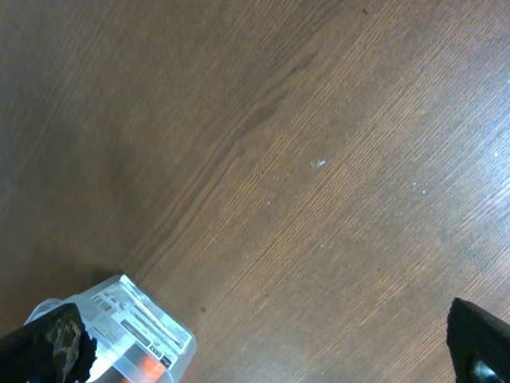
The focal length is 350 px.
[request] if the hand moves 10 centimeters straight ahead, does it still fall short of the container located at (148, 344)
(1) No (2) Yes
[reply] 2
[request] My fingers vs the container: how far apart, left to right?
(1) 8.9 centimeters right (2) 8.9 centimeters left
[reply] 2
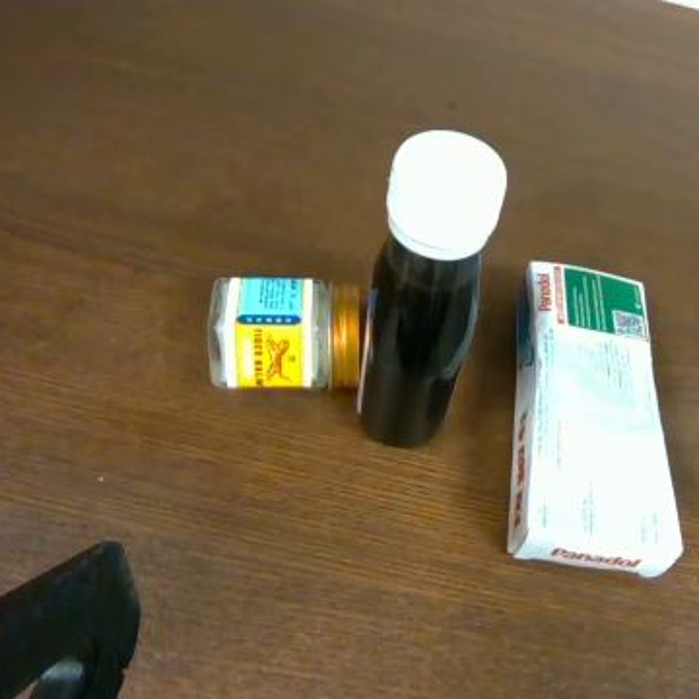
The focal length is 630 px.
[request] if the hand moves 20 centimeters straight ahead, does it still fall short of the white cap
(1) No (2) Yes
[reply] 1
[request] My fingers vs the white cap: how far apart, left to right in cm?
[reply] 0.1 centimeters right.
